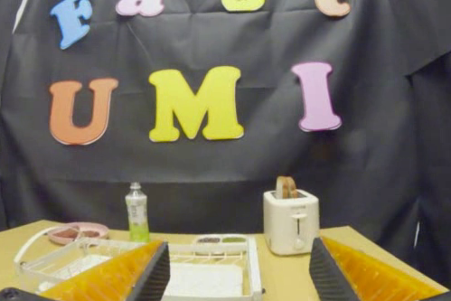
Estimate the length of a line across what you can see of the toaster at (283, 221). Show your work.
True size ≈ 13.3 cm
Edge pixels: (263, 222), (318, 221)
Size in pixels = √((318 - 263)² + (222 - 221)²) = 55 px
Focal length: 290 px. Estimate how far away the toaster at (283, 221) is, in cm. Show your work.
Depth = focal length · true size / size in pixels = 290 · 13.3 / 55 = 70.1 cm
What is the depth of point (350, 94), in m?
1.094
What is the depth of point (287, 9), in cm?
115.3
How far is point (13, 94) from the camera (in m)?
0.968
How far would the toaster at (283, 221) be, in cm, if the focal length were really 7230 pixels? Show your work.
Depth = focal length · true size / size in pixels = 7230 · 13.3 / 55 = 1748.3 cm
